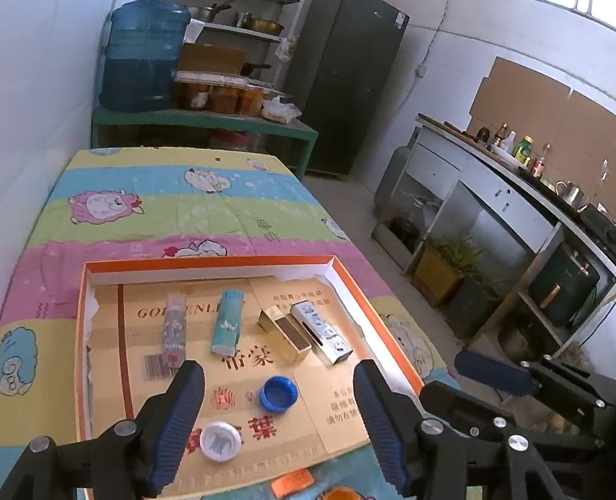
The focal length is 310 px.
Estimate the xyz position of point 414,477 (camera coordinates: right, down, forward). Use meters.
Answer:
(0.028, 0.054, 0.058)

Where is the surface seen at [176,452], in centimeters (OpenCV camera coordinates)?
(-3.7, 5.8, 7.0)

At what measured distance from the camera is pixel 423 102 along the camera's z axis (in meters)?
1.95

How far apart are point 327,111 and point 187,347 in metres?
2.09

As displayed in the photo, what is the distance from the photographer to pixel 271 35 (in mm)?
1694

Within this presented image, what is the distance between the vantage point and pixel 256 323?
0.30 metres

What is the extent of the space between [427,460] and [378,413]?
2.5cm

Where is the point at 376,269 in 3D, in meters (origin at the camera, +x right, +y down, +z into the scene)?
(0.337, 0.091, 1.508)

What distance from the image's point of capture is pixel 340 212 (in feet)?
6.33

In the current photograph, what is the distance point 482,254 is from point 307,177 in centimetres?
132.5

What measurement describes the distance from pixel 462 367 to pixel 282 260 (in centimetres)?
24.2

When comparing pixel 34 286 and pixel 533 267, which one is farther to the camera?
pixel 533 267

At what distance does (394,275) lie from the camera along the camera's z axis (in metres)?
1.52

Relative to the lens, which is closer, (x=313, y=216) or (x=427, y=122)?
(x=313, y=216)

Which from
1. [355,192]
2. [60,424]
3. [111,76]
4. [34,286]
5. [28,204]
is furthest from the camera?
[355,192]

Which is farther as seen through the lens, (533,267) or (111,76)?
(533,267)

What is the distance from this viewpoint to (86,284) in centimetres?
24.5

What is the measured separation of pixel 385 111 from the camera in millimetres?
2234

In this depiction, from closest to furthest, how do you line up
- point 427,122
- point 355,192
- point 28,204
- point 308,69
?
point 28,204 < point 427,122 < point 308,69 < point 355,192

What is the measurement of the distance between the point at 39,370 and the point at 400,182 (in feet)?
5.35

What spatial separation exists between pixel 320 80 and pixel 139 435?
2156 millimetres

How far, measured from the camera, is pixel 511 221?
1.03 m

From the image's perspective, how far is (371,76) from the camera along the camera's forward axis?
6.469 ft
